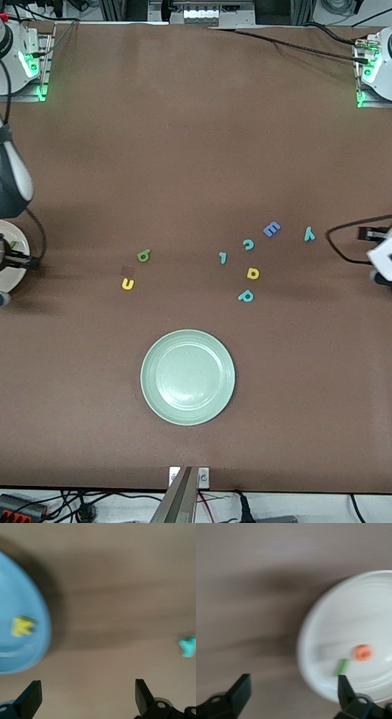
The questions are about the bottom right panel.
Tool tip up/down in camera frame to the beige plate at x=386, y=604 ... up
end effector to the green bar at x=344, y=666 axial (cm) ... 7.3
required lateral move for the beige plate at x=386, y=604 ... right
side shift to align with the green bar at x=344, y=666 (cm; count right as positive) ... 6.9
fingers to the beige plate at x=386, y=604 forward along the gripper's pointing direction (cm) ... 5.6
